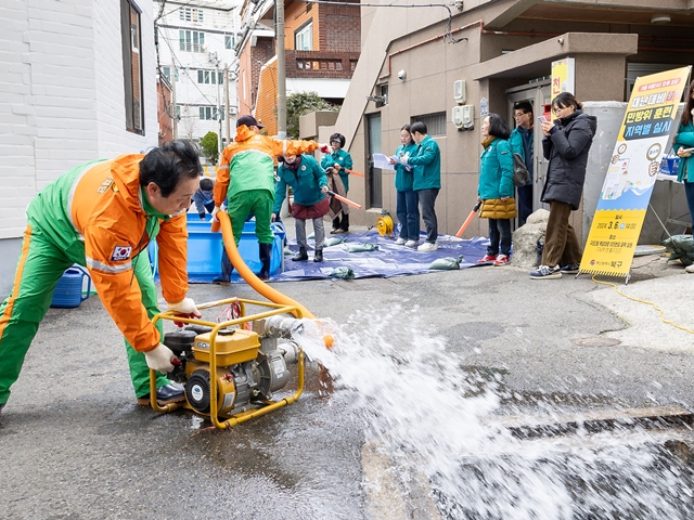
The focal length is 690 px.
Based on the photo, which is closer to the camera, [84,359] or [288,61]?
[84,359]

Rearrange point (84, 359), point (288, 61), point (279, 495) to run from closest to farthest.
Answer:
1. point (279, 495)
2. point (84, 359)
3. point (288, 61)

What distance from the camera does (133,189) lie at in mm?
3276

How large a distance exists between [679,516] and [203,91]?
197 ft

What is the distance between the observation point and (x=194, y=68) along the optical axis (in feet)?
188

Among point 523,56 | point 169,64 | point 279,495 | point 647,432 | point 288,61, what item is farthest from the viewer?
point 169,64

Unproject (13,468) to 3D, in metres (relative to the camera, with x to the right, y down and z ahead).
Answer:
(-1.59, 1.00, 3.30)

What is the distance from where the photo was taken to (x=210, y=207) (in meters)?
11.6

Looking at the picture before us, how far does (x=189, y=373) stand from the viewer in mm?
3751

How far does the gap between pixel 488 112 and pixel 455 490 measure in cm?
921

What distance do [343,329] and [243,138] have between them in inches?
126

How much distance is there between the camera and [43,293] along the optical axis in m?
3.78

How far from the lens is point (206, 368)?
362cm

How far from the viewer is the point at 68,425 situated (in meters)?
3.85

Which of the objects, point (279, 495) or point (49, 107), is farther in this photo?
point (49, 107)

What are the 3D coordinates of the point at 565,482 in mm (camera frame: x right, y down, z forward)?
(984, 1004, 3120)

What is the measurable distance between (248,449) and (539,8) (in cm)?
882

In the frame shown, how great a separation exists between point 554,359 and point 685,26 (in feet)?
31.1

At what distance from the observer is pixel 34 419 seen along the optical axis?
3.95 m

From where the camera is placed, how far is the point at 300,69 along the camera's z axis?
2787 cm

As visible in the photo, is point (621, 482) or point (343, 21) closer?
point (621, 482)

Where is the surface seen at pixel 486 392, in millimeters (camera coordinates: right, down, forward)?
(837, 798, 4159)

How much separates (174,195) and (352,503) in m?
1.61
